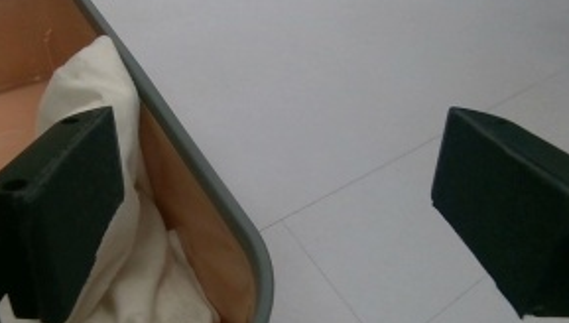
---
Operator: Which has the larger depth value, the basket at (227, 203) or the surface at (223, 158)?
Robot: The surface at (223, 158)
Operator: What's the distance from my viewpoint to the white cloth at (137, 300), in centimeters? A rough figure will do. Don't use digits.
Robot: Seventeen centimetres
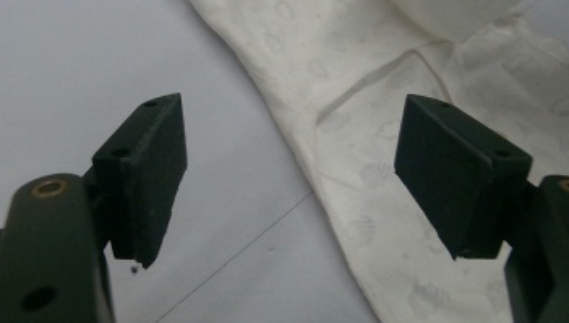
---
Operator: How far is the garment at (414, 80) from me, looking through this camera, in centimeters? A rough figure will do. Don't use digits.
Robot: Twenty-three centimetres
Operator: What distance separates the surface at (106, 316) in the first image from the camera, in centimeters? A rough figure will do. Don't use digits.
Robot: Sixteen centimetres
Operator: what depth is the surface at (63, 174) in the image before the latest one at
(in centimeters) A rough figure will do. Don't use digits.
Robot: Eight centimetres
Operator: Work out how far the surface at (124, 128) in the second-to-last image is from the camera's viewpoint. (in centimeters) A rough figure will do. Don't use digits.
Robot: Seventeen centimetres
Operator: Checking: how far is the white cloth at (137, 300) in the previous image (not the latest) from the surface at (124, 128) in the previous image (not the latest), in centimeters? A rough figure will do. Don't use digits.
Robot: Seven centimetres
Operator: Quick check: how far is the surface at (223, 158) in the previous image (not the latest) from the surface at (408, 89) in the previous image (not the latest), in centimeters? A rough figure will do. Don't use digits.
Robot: Seventeen centimetres
